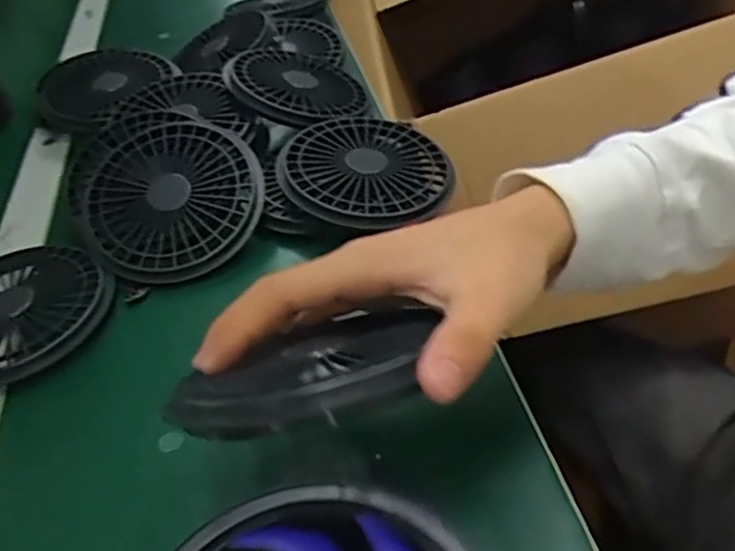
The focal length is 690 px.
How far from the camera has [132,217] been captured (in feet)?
1.619

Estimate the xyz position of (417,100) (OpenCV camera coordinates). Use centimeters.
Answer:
(7.7, -27.4, 107.3)

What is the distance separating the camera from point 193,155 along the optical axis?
527 mm

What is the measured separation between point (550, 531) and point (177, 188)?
0.334m

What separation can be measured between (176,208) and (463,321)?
303mm

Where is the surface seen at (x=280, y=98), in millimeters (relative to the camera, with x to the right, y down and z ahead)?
(-73, -150, 579)

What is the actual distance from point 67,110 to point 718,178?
539 millimetres

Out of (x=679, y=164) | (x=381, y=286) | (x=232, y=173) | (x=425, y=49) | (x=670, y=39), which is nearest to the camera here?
(x=381, y=286)

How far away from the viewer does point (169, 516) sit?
0.474 meters

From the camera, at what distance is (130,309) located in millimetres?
466

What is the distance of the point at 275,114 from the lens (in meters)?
0.563

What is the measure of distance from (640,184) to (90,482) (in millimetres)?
381

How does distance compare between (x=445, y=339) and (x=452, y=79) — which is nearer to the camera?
(x=445, y=339)

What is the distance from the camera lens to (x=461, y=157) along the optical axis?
25.96 inches

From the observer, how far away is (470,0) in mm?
961

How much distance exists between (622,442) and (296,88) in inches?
16.03

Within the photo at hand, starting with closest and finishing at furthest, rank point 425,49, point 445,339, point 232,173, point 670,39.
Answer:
point 445,339 < point 232,173 < point 670,39 < point 425,49

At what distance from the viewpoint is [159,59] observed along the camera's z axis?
67.6 centimetres

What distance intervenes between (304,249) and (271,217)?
0.114 feet

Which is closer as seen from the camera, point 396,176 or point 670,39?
point 396,176

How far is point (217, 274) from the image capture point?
48.6cm

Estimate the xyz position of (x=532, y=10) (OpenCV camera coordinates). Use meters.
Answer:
(0.244, -0.394, 1.025)

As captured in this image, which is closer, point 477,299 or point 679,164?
point 477,299
